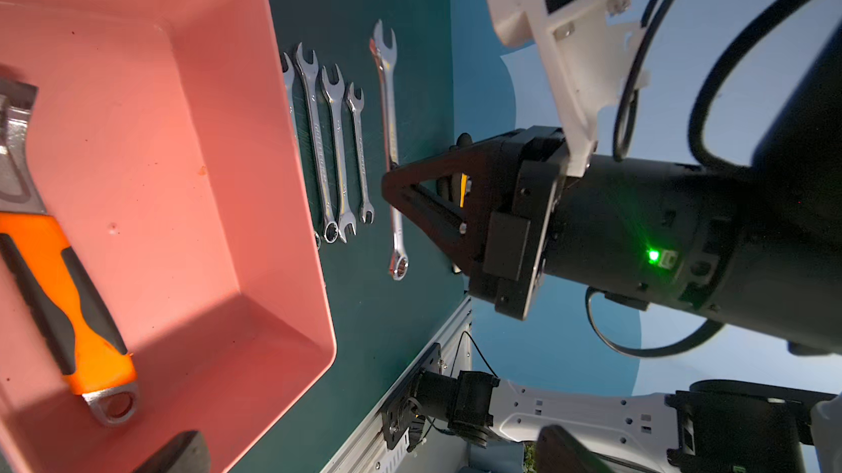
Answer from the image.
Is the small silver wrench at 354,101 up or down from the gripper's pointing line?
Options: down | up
up
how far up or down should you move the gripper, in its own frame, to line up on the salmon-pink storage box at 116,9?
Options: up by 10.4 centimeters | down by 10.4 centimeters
up by 10.4 centimeters
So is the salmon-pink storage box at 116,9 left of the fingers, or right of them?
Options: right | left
left
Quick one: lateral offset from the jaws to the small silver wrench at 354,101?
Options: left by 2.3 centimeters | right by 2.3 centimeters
left by 2.3 centimeters
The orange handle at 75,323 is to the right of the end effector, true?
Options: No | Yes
No
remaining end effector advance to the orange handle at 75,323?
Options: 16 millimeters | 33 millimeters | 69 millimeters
69 millimeters
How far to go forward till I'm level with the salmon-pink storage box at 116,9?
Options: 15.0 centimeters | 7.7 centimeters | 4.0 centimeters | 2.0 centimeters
15.0 centimeters
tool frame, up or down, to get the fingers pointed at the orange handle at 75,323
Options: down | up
down
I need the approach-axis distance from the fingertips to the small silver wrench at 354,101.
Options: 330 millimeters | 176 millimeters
330 millimeters
